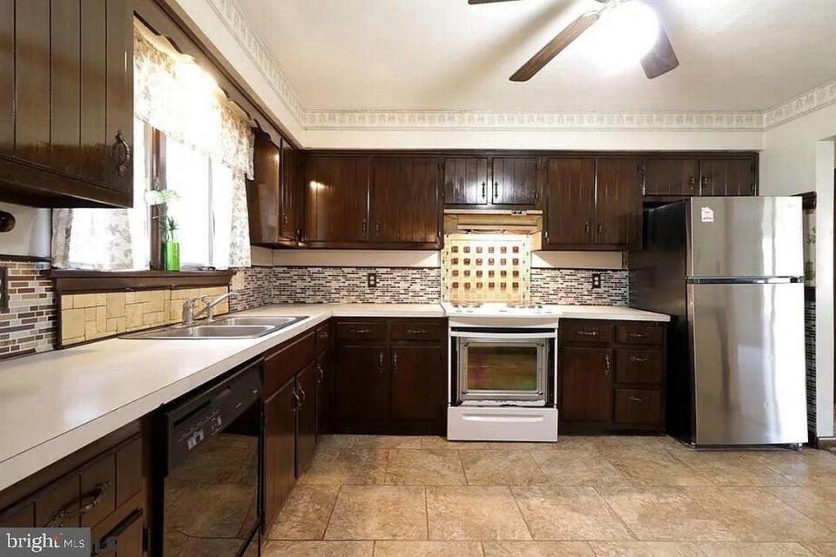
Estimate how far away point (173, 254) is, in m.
2.062
